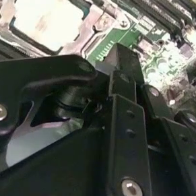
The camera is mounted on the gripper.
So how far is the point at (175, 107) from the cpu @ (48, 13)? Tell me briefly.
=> roughly 13.9 cm
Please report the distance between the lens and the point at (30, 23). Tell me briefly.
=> Depth: 19.4 cm.
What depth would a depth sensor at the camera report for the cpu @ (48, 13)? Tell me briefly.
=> It's about 18.7 cm away.
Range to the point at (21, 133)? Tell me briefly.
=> It's about 9.8 cm away.
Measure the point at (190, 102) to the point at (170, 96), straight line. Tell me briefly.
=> They're about 2.2 cm apart.
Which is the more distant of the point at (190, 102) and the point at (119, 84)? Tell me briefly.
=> The point at (190, 102) lies farther out.
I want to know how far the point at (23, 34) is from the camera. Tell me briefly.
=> It's about 20.3 cm away.
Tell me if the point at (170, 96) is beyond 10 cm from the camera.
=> yep
